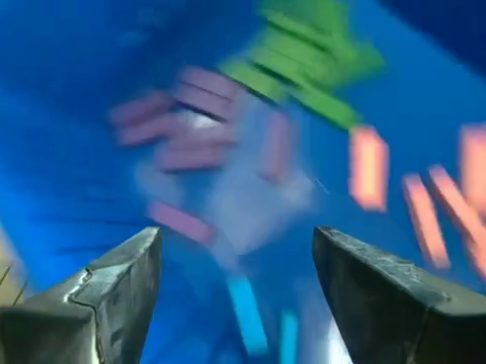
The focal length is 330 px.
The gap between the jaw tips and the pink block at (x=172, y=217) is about 11 inches.
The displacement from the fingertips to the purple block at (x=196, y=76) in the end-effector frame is 1 inch to the left, 1 inch up and 14 inches forward.
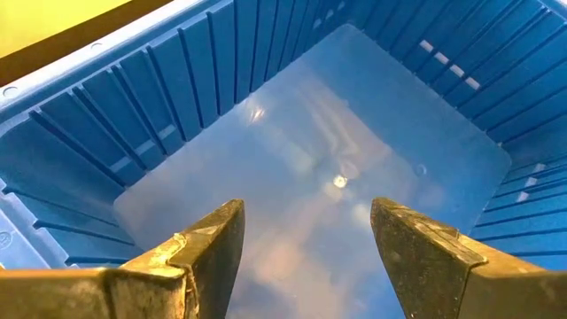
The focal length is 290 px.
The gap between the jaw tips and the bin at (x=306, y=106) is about 11 inches.
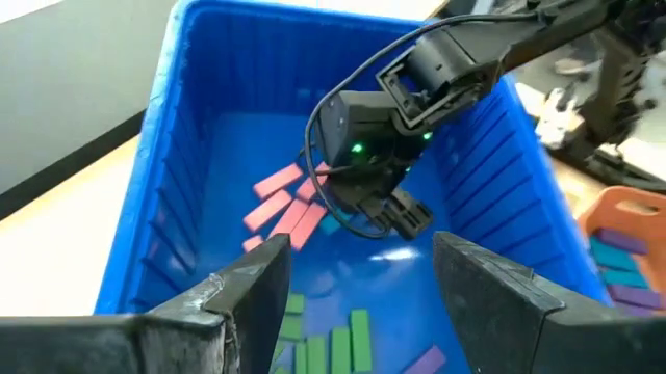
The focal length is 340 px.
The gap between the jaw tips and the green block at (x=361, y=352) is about 14 inches.
